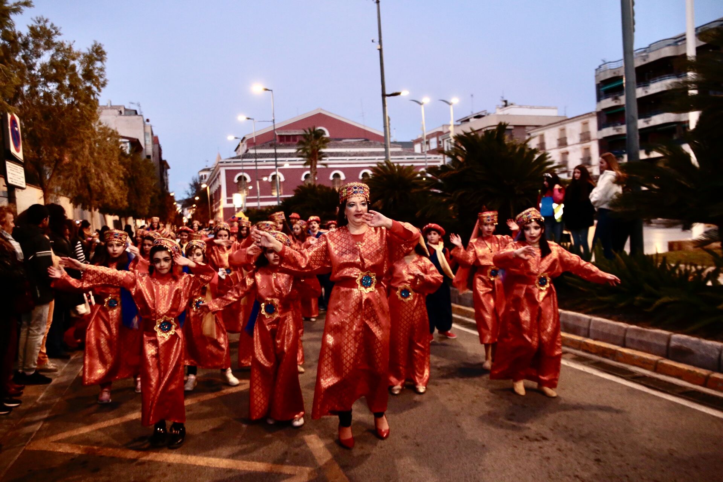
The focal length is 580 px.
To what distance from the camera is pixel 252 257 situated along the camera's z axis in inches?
209

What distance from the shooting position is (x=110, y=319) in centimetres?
612

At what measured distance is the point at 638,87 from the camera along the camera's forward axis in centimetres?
4109

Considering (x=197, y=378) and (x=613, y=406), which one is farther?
(x=197, y=378)

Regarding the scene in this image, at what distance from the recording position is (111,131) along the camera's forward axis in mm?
27375

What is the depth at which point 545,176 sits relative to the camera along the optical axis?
1044 cm

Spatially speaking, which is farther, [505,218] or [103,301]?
[505,218]

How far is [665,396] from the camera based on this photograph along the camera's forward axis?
17.5 feet

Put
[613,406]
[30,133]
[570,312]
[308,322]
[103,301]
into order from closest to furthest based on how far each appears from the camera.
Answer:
[613,406]
[103,301]
[570,312]
[308,322]
[30,133]

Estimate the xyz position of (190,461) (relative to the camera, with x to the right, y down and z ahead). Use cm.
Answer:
(-132, 171, 446)

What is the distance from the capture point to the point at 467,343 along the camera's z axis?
26.6 ft

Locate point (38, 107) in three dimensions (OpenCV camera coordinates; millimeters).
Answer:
(-8277, -3408, 14727)

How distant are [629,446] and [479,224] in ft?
12.0

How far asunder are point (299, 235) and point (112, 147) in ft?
51.1

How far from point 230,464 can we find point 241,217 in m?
6.27

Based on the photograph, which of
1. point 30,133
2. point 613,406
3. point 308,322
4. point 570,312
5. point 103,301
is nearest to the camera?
point 613,406

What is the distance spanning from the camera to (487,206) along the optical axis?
10.8 m

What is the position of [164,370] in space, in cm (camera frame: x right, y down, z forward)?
(-164, 108, 479)

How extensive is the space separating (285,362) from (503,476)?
6.83 feet

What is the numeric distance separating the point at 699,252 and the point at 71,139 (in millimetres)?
15609

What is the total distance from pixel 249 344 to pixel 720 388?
15.4ft

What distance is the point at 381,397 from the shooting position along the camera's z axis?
4.62 m

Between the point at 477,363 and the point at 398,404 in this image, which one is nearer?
the point at 398,404
